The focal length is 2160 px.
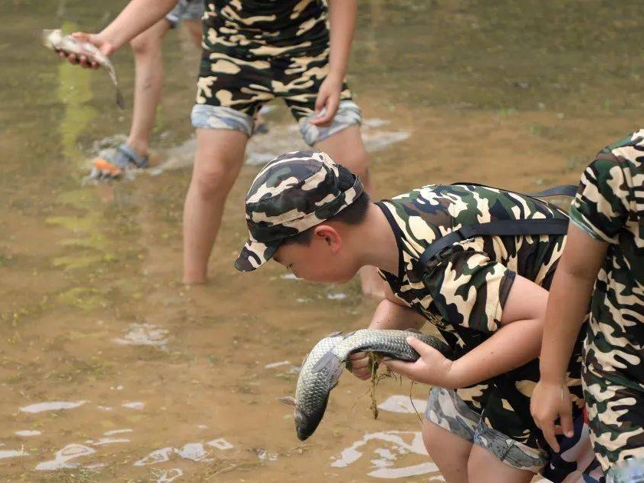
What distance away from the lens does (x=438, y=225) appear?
5457 millimetres

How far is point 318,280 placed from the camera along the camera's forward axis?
5813 mm

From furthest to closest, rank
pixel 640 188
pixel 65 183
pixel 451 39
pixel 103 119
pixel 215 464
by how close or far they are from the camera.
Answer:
pixel 451 39 → pixel 103 119 → pixel 65 183 → pixel 215 464 → pixel 640 188

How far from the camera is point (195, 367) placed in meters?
9.02

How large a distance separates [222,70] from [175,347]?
1.35m

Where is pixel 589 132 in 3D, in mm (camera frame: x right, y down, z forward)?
(1809, -740, 14599)

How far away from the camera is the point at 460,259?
5285 millimetres

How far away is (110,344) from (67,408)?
111 cm

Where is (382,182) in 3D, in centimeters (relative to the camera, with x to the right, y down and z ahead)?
(37, -35, 1297)

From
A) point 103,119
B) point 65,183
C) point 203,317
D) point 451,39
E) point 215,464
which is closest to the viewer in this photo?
point 215,464

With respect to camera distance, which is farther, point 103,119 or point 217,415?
point 103,119

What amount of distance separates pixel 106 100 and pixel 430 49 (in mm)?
3959

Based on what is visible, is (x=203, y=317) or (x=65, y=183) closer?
(x=203, y=317)

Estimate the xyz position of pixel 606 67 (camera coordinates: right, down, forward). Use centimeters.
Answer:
(239, -146, 1808)

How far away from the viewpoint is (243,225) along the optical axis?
1210 centimetres

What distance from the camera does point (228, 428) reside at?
26.4 feet

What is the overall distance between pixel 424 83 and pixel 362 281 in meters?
7.39

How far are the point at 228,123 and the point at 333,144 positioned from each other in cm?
51

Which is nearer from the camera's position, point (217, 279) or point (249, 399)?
point (249, 399)

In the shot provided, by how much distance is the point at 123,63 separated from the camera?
19.0m

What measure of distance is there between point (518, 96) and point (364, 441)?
30.0 ft

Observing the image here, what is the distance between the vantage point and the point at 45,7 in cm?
2347

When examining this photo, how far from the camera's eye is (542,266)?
5.65 m
